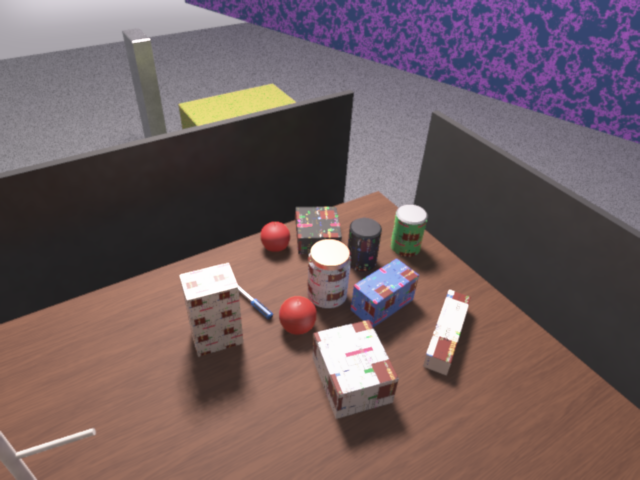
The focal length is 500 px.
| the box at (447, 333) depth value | 99.8 centimetres |
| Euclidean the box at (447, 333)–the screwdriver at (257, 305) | 39.7 centimetres |
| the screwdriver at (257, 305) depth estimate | 106.4 centimetres |
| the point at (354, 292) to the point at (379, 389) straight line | 23.2 centimetres |
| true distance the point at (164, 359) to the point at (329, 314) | 34.7 centimetres |
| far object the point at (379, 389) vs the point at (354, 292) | The point at (354, 292) |
